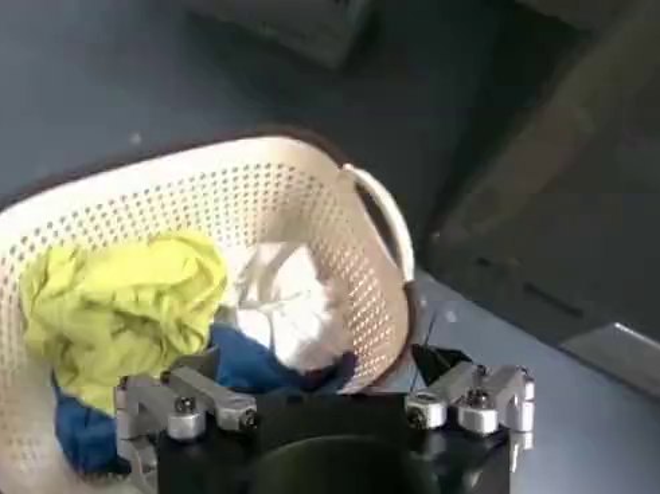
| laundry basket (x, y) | 313,202 |
